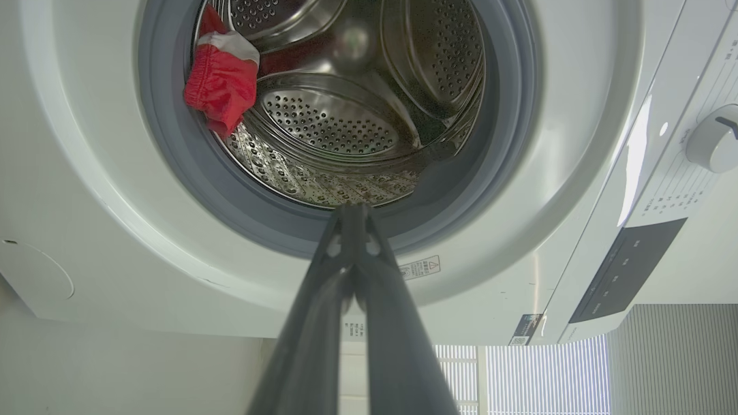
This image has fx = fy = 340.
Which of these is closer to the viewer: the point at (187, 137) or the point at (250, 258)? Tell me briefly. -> The point at (187, 137) sits closer.
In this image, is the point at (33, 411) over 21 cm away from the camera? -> yes
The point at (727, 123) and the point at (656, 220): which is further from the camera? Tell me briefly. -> The point at (656, 220) lies farther out.
